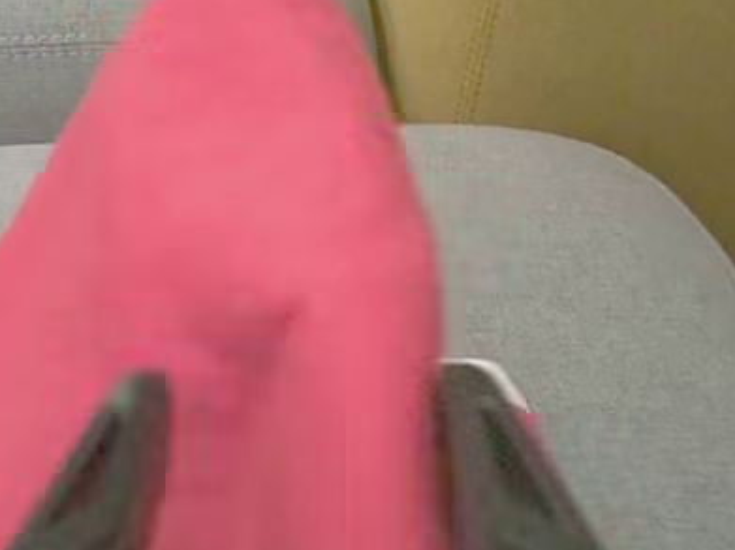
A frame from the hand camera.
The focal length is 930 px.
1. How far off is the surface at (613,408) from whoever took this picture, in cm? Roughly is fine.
about 32 cm
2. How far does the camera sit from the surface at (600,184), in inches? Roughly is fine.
about 16 in
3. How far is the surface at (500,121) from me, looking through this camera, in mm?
about 500 mm
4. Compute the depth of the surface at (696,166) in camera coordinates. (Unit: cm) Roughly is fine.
about 54 cm
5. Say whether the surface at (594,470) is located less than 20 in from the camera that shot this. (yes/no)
yes
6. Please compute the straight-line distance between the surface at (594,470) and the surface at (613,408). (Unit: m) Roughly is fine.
about 0.03 m
